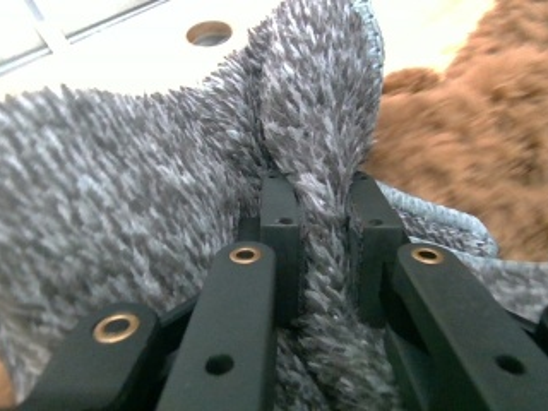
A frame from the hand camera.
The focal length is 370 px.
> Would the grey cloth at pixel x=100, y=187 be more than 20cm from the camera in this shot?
no
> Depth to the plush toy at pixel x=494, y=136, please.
15.2cm
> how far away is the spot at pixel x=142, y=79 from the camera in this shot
34.6cm
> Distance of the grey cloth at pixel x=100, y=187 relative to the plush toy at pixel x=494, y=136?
15.0cm
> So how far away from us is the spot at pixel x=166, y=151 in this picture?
10.5cm
